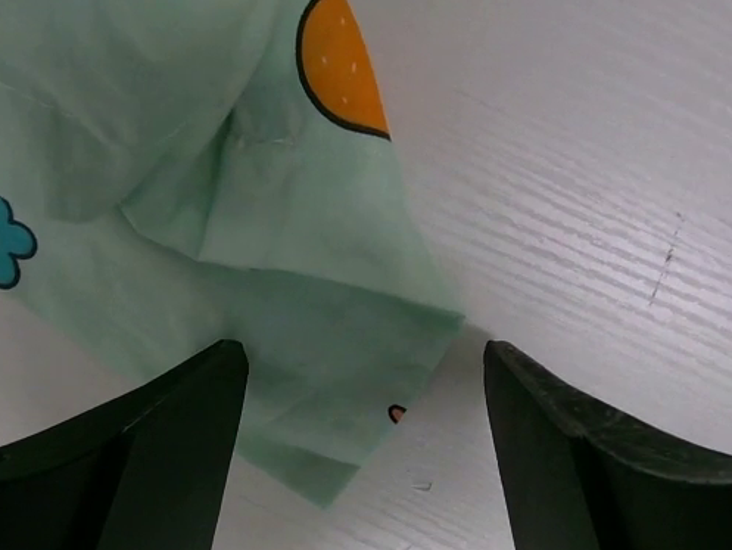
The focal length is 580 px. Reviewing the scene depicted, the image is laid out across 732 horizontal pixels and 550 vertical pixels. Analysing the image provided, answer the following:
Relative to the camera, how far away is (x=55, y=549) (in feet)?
0.213

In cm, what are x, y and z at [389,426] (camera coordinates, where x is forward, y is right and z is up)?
(15.2, 0.6, -4.0)

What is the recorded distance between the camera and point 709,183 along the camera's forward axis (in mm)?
143

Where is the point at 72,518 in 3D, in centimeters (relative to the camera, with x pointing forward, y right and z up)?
(6.8, -3.5, -2.9)

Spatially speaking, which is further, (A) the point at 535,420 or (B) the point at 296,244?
(B) the point at 296,244

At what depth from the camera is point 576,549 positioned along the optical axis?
0.257ft

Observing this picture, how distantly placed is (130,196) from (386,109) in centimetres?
6.4

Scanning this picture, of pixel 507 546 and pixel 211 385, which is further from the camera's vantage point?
pixel 507 546

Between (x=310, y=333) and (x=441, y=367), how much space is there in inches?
1.39

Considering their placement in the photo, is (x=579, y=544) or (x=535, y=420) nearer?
(x=579, y=544)

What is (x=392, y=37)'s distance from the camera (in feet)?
0.469

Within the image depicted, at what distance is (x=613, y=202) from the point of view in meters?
0.144

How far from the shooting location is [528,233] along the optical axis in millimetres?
146

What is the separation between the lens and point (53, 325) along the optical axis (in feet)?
0.503

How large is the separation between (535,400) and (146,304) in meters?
0.102

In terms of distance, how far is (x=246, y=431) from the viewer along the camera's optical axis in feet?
0.504

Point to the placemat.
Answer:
(130, 118)

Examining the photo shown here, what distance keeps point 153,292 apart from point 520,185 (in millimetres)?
98
